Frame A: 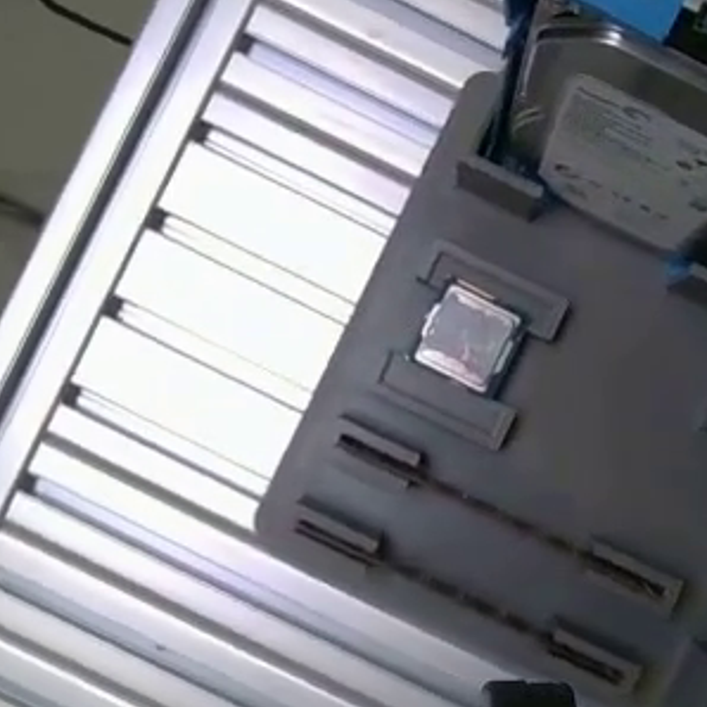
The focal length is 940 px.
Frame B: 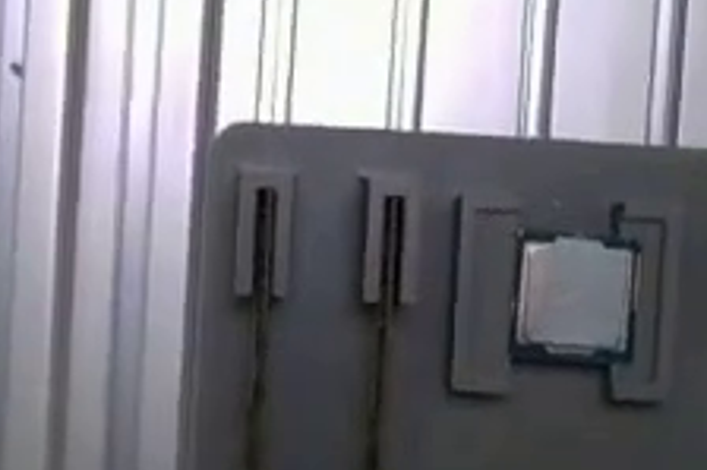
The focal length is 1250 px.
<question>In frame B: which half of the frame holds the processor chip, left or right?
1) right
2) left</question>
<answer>1</answer>
